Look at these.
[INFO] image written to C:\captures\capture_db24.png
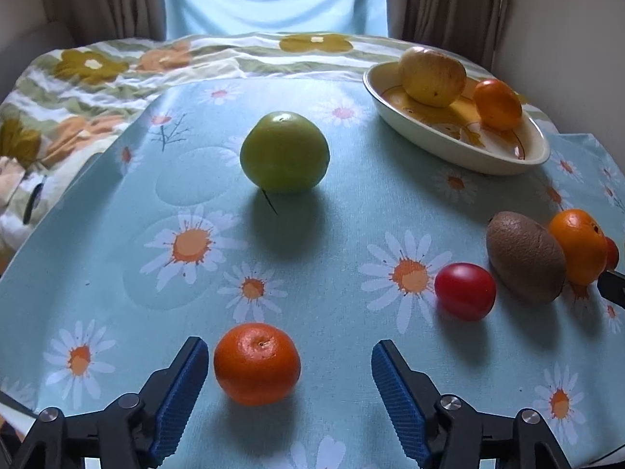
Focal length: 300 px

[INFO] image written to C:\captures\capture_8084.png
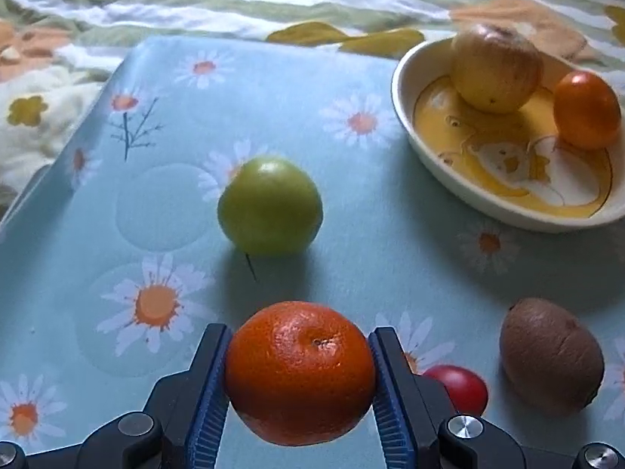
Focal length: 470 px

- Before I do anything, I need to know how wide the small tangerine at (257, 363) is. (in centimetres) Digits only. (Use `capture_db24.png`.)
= 4
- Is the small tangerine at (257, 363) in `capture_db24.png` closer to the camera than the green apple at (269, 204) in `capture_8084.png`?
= Yes.
